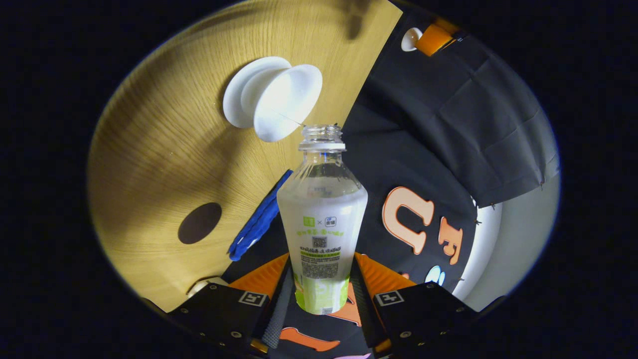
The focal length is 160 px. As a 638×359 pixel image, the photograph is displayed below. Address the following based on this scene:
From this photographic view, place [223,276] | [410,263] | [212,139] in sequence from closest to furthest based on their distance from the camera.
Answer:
[212,139] < [223,276] < [410,263]

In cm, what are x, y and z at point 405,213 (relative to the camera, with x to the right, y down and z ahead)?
(39.8, 15.5, 65.5)

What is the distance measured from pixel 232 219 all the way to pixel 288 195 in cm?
30.0

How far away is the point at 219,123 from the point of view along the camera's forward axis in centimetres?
12.0

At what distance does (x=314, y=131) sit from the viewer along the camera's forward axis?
0.09 m

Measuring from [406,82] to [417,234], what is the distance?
810mm

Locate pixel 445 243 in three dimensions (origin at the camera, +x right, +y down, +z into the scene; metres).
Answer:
(0.738, 0.396, 0.662)

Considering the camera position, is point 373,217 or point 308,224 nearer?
point 308,224

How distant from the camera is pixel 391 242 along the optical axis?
585 mm

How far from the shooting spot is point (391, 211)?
64.1 cm

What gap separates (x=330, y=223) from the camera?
8.6 cm

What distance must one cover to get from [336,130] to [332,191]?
4.3 cm

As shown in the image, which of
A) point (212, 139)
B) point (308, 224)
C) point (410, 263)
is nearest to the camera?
point (308, 224)

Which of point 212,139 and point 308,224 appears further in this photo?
point 212,139

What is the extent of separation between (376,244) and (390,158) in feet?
1.57

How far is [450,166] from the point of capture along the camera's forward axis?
0.81m

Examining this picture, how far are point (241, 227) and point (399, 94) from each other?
84.6 centimetres

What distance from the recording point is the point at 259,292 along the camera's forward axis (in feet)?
0.23

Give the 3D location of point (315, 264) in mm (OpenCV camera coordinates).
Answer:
(-3, 63, 96)

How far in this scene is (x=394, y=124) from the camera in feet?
2.63

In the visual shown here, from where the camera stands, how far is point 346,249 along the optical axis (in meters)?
0.10

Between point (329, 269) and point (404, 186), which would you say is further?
point (404, 186)

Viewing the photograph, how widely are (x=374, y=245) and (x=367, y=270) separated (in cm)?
54.1
